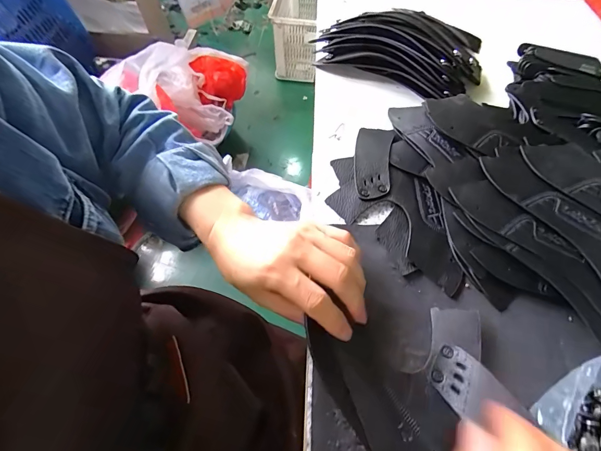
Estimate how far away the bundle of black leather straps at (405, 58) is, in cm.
45.7
